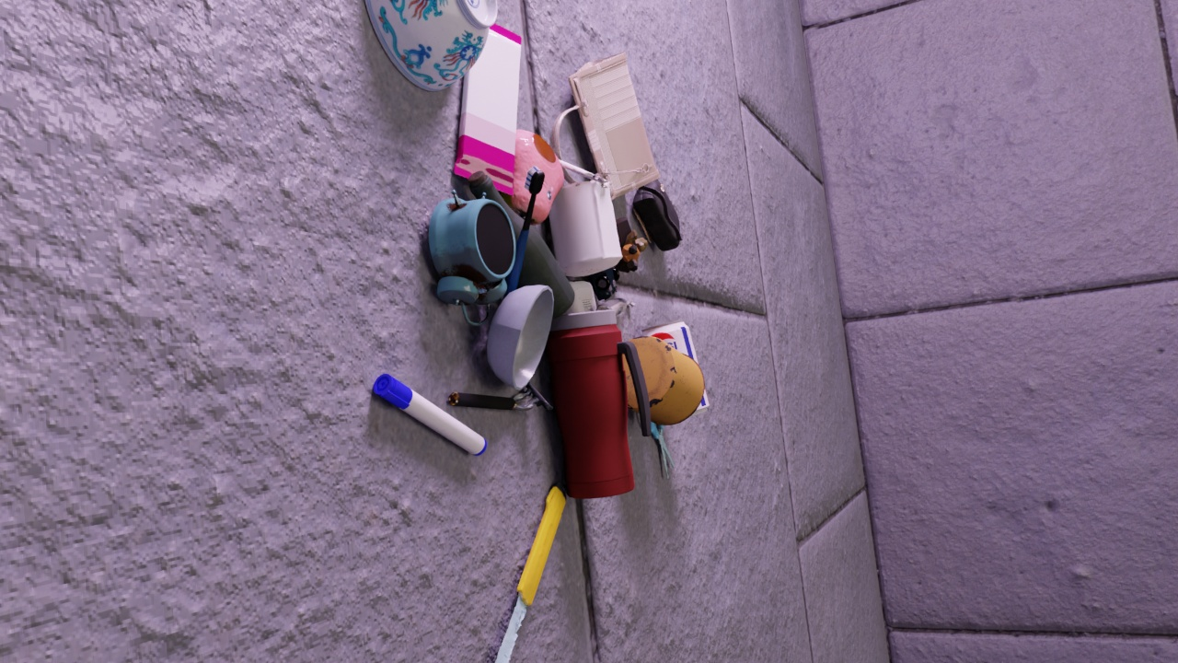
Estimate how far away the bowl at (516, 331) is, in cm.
83.3
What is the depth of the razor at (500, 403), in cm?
82.5
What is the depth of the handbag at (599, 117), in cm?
110.1
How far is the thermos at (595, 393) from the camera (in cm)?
93.0
